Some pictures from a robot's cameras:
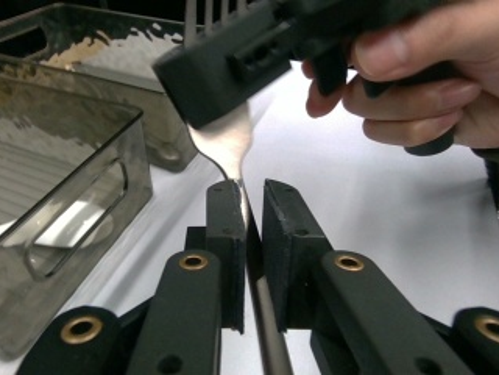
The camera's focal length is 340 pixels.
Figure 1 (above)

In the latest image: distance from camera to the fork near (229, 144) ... 119 millimeters
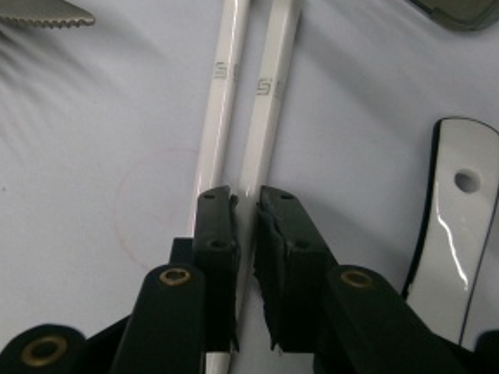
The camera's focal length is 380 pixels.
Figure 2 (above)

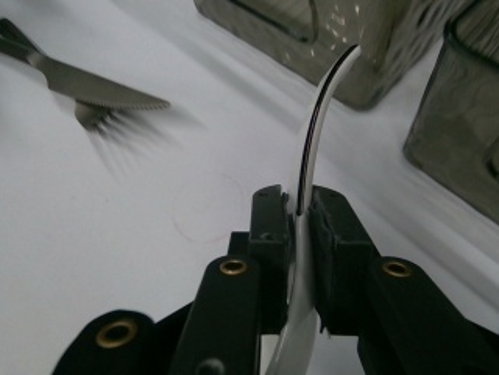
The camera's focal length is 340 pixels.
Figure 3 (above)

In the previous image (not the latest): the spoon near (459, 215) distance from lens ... 98 millimeters
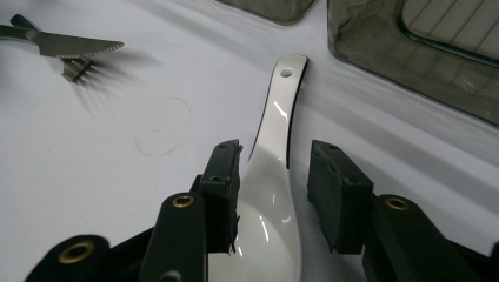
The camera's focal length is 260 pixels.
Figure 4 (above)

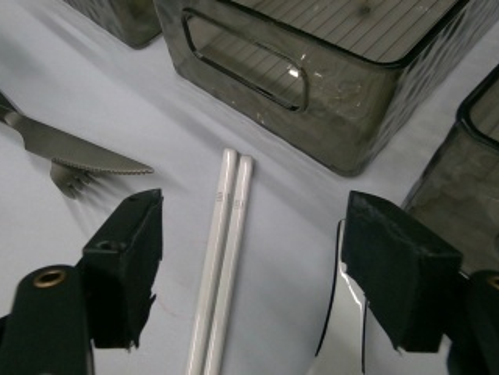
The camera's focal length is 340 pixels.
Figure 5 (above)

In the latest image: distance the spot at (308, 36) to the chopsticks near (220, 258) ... 108 millimeters
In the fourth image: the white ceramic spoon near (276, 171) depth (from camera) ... 111 millimeters
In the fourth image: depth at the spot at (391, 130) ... 111 millimeters
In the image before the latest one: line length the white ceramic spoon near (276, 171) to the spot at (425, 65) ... 72 millimeters
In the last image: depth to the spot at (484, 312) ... 59 millimeters
